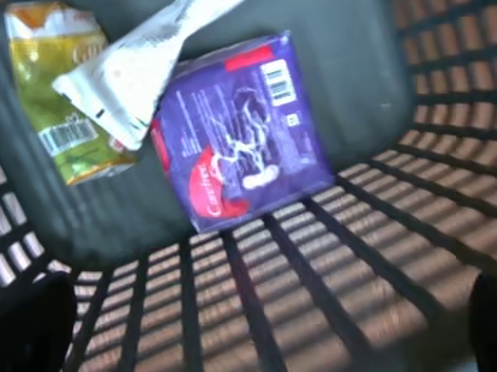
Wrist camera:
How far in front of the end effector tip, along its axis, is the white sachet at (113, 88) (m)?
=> 0.203 m
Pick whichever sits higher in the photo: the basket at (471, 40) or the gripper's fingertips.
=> the basket at (471, 40)
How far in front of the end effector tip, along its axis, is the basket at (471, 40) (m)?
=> 0.223 m
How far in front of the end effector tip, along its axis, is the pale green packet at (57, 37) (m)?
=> 0.198 m
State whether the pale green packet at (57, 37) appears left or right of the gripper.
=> left
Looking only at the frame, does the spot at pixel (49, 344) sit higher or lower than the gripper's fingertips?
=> lower
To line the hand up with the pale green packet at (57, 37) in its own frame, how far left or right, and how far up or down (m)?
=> 0.140 m to the left and 0.030 m up
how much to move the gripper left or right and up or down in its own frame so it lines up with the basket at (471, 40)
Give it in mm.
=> 151 mm to the right and 24 mm up
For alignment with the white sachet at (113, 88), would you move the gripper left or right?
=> left
